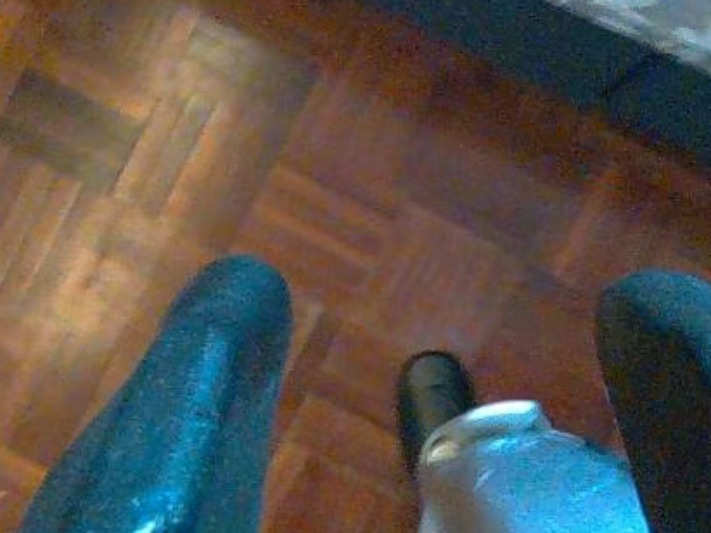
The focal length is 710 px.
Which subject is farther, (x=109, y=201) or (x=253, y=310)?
(x=109, y=201)

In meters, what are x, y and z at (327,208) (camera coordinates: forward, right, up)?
(0.649, -0.026, 0.053)

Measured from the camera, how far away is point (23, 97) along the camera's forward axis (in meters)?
0.65

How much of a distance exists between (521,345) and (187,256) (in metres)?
0.32

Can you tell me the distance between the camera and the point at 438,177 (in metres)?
0.65

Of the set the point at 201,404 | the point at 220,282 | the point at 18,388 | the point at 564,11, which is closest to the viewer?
the point at 201,404

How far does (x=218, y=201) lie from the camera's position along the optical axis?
0.65 meters

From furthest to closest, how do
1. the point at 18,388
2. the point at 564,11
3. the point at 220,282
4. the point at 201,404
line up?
1. the point at 18,388
2. the point at 564,11
3. the point at 220,282
4. the point at 201,404

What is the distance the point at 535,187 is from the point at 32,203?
457 millimetres

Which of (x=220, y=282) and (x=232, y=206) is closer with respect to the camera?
(x=220, y=282)

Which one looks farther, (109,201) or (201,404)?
(109,201)

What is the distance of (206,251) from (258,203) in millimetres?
64

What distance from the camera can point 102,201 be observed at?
2.130ft

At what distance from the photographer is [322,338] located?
0.65 meters

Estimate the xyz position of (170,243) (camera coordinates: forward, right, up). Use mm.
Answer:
(648, -168, 21)

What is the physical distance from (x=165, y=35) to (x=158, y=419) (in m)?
0.65

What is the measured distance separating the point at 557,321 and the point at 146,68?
17.48 inches

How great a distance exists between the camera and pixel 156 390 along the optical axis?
67 millimetres

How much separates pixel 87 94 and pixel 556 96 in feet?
1.41

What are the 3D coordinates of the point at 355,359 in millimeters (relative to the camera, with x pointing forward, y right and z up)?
(651, -1, -85)

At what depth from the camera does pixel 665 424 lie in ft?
0.27

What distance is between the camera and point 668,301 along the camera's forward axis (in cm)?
8.6

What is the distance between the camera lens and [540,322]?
65.0cm
